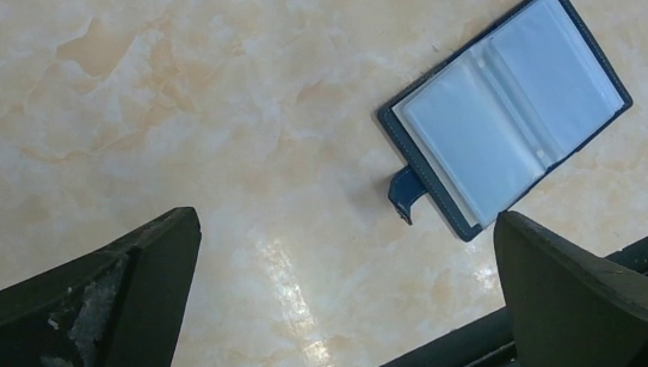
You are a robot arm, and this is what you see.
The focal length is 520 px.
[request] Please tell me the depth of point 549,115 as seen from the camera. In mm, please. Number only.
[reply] 334
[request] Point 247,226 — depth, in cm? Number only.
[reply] 31.5
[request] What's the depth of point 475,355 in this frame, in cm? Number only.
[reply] 35.2
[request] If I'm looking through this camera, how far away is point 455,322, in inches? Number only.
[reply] 13.5
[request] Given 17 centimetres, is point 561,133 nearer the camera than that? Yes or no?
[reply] No
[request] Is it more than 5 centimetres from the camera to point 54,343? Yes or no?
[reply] Yes
